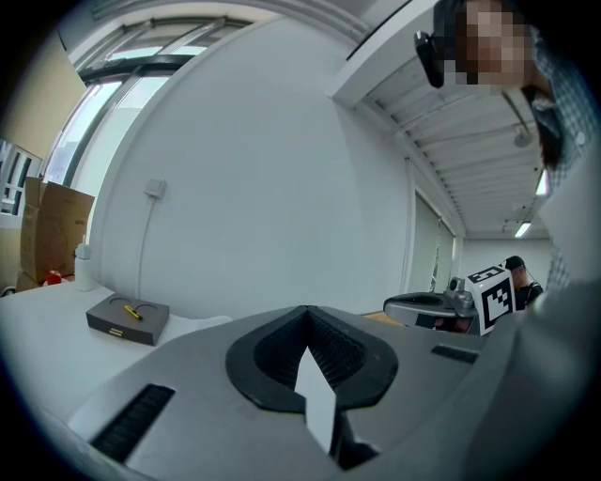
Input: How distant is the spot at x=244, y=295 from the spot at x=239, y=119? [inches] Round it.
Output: The vector from the spot at x=239, y=119 to the spot at x=244, y=295 has a length of 37 in.
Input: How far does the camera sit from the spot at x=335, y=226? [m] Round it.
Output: From where the picture was taken, the spot at x=335, y=226 is about 0.86 m away.
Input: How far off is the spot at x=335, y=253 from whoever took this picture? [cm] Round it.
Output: Measured from the camera, the spot at x=335, y=253 is 86 cm away.
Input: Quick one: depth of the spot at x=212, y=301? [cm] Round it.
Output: The spot at x=212, y=301 sits 56 cm from the camera.
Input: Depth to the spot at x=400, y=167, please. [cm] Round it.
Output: The camera is separated from the spot at x=400, y=167 by 126 cm.
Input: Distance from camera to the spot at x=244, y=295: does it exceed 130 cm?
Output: Nope
